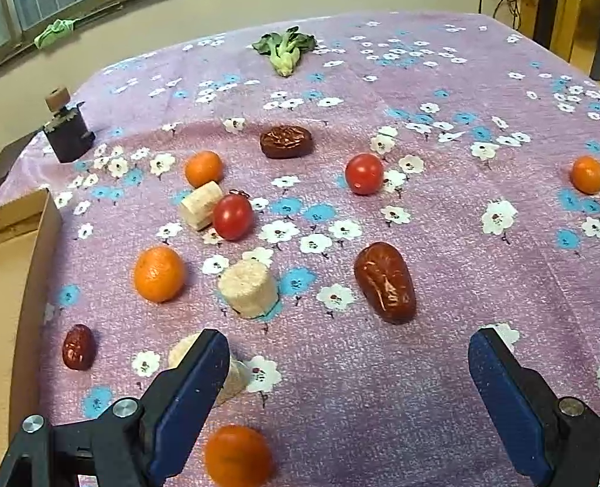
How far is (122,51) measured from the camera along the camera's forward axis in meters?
1.159

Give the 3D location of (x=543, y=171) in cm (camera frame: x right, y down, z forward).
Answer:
(20.3, -6.2, 25.0)

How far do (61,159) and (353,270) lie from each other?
40.6 cm

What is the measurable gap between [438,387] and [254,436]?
93 mm

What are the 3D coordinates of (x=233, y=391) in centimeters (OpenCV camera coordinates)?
(-3.6, 7.7, 17.6)

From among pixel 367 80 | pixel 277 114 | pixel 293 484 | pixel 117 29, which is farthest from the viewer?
pixel 117 29

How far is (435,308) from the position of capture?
0.196m

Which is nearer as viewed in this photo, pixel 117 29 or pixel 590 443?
pixel 590 443

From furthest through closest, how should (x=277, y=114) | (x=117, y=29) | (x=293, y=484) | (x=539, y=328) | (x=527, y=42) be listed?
(x=117, y=29), (x=527, y=42), (x=277, y=114), (x=539, y=328), (x=293, y=484)

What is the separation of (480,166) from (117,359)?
0.308m

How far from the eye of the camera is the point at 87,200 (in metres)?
0.324

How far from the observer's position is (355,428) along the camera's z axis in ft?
0.519

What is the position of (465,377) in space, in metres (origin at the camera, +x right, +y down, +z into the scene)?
(0.084, 0.071, 0.165)

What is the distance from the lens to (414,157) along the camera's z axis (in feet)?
0.878

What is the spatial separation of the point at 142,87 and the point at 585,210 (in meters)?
0.621

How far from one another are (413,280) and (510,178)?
5.45 inches

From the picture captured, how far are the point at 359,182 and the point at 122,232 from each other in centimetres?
20.0

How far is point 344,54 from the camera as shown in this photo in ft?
1.589

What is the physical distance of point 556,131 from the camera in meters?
0.299

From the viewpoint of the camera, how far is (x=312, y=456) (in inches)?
5.98

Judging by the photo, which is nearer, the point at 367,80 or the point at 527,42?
the point at 367,80

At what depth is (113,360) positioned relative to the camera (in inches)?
7.93

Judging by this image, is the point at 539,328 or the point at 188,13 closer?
the point at 539,328
